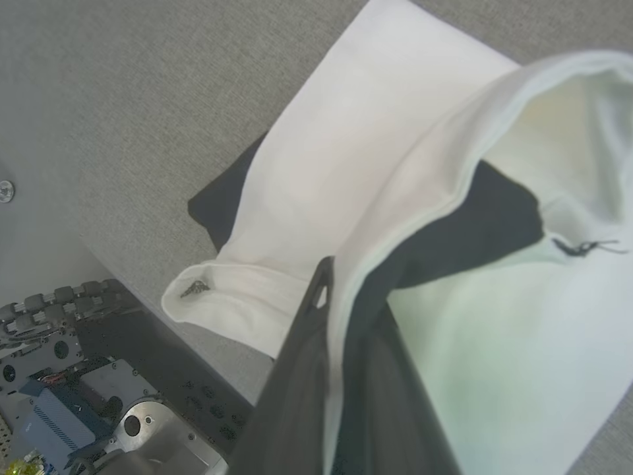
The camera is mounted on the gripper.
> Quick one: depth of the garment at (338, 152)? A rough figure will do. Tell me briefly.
6 in or so.
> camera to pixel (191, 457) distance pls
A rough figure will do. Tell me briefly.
That's 18 in.
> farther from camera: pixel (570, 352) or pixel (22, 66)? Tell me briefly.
Looks like pixel (22, 66).
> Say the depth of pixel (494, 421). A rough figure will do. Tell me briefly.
Depth: 6 in.
